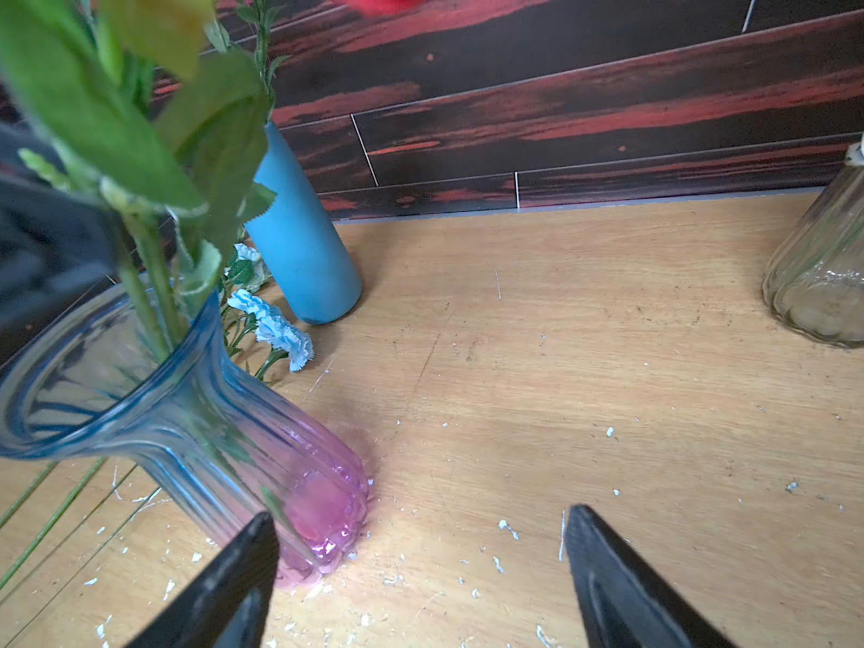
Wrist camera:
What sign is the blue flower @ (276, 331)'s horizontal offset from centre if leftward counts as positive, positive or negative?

positive

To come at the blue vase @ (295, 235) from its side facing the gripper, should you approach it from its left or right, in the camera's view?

right

